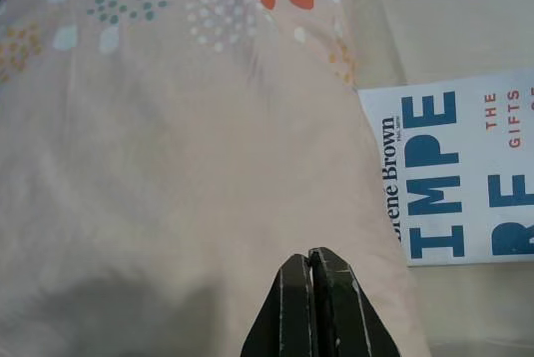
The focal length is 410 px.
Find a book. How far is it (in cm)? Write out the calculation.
Location: (487, 172)
Edge pixels: (478, 77), (487, 261)
Apparent size = √((487 - 478)² + (261 - 77)²) = 184 px
Actual size ≈ 14.6 cm
Depth = focal length × actual size / apparent size = 410 × 14.6 / 184 = 32.5 cm
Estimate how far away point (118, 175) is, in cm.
25.0
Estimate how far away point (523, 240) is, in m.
0.31
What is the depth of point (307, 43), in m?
0.31
